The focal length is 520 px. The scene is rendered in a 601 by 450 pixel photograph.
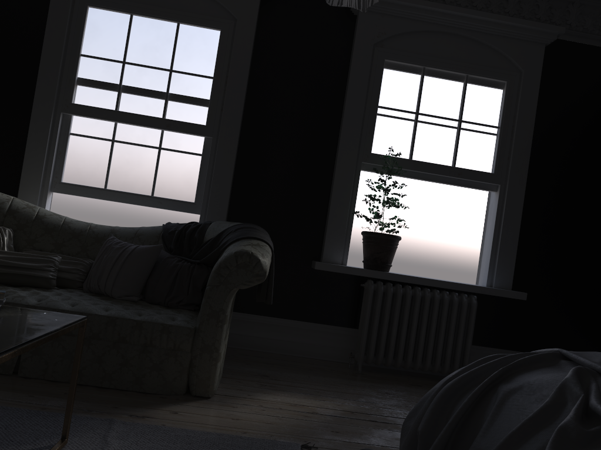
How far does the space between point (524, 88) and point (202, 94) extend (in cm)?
307

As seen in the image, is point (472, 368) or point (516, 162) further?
point (516, 162)

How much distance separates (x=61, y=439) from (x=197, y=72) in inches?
138

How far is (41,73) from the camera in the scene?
15.4 feet

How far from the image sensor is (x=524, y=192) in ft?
16.4

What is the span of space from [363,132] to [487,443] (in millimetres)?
3399

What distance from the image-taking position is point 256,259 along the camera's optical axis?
10.5 ft

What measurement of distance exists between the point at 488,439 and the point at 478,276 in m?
3.56

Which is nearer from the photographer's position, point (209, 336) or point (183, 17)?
point (209, 336)

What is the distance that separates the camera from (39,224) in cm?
411

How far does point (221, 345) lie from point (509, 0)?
433 cm

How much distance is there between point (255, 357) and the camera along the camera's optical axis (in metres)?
4.58

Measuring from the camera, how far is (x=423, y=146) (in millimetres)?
4996

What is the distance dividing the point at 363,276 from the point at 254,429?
244 cm

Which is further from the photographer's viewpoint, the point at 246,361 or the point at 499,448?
the point at 246,361

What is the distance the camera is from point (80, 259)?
3.99 meters

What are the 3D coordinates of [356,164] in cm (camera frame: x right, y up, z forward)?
(53, 57, 493)

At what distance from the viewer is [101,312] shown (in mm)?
3221

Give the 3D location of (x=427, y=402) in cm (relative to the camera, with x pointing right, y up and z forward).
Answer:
(59, -83, 242)

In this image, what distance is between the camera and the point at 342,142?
4878 millimetres

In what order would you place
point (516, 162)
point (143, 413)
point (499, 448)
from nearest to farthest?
point (499, 448) → point (143, 413) → point (516, 162)

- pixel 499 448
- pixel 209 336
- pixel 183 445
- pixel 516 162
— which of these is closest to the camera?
pixel 499 448

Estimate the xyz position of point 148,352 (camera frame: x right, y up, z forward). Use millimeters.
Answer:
(-930, -783, 3184)
